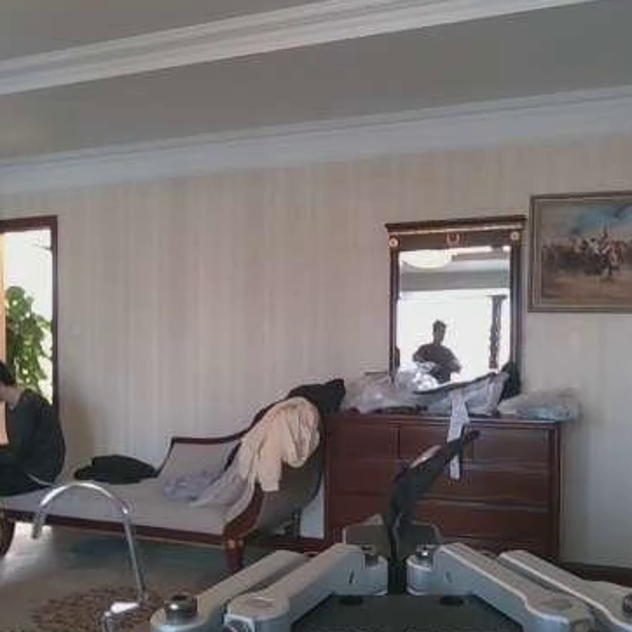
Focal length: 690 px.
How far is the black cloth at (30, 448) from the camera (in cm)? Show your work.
Actual size: about 40.4 cm
Edge pixels: (5, 426), (58, 473)
Size in pixels = sqrt((58 - 5)^2 + (473 - 426)^2) = 71 px
Depth = focal length * actual size / size in pixels = 690 * 40.4 / 71 = 392.6 cm
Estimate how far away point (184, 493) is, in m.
3.693
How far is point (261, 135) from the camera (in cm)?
412.4
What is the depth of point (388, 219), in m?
3.892
